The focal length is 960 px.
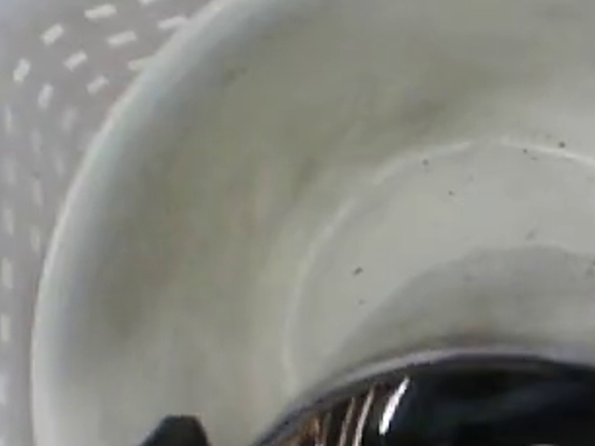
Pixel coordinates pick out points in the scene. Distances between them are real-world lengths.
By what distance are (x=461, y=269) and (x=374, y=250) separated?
0.60 inches

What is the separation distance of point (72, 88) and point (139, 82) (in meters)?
0.032

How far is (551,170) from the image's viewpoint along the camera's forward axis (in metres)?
0.159

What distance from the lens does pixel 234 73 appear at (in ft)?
0.460

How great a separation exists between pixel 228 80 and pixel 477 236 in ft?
0.165

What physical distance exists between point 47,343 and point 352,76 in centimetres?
6.0

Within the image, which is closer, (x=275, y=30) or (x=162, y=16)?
(x=275, y=30)

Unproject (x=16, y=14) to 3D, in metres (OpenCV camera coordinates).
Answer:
(-0.045, -0.034, 0.157)

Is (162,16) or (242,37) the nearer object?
(242,37)

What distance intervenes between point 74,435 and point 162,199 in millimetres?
36

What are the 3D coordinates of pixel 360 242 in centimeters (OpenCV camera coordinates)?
(1.1, 0.3, 16.5)

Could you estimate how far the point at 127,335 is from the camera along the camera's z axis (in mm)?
140

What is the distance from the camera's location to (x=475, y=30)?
14.0cm

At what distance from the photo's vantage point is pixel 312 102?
0.490 ft

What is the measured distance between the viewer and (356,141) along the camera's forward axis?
159 mm

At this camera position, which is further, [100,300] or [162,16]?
[162,16]

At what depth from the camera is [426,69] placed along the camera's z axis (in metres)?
0.148

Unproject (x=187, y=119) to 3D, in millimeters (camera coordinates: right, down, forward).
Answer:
(-16, -15, 140)

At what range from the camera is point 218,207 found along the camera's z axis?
15.1 centimetres

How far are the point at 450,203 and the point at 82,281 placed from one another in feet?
0.208

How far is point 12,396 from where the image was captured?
143mm
